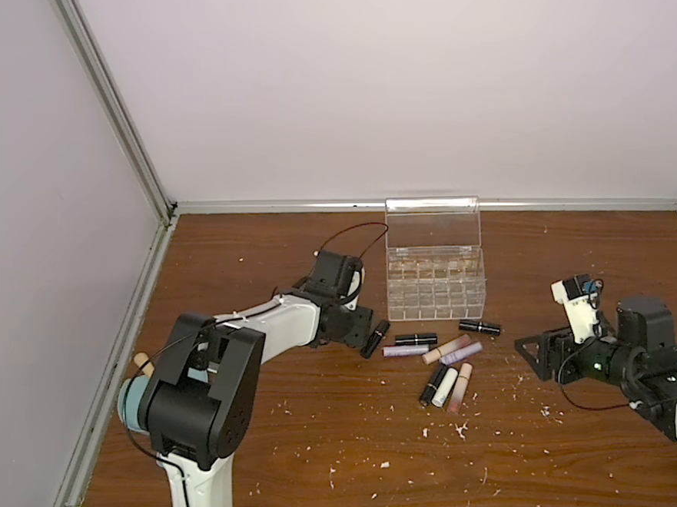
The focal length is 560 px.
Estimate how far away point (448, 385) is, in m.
0.948
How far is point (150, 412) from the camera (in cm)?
53.8
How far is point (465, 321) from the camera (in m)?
1.037
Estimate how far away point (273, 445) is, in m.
0.893
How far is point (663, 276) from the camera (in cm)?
113.5
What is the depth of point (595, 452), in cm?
88.6
